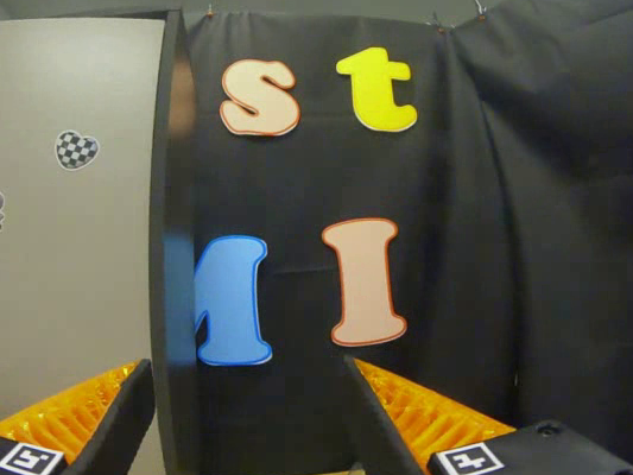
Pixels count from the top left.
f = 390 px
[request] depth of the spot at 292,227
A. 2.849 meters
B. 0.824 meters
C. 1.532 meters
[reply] B
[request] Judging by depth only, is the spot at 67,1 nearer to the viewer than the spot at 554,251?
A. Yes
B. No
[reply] B
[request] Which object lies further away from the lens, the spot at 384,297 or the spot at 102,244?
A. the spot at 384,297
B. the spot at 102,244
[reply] A
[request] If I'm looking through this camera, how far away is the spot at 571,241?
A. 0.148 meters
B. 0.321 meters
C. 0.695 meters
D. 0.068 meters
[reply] C
